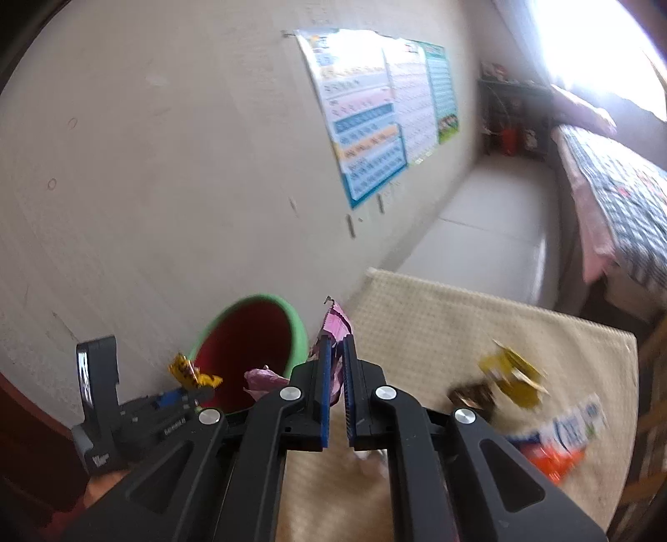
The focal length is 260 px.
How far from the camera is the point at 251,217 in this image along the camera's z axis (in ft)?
1.794

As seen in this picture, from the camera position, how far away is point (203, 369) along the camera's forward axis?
43.2 centimetres

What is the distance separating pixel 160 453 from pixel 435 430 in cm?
7.9

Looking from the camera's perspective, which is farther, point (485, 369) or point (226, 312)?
point (226, 312)

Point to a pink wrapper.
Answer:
(334, 329)

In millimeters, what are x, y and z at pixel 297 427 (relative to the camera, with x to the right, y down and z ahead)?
(-11, 43, 66)

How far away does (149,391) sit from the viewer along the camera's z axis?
0.455 meters

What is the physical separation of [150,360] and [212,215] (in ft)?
1.162

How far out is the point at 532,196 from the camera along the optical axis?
1.250 meters

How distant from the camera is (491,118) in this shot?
1.644m

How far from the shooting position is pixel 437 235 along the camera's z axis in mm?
1201

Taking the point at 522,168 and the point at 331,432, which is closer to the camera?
the point at 331,432

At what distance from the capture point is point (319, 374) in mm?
90

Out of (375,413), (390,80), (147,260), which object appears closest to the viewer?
(375,413)

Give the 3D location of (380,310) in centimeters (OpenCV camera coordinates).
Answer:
(7.6, 4.7, 40.9)

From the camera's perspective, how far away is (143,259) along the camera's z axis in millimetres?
392

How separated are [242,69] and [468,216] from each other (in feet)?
4.212

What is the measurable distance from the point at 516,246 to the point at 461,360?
40.83 inches
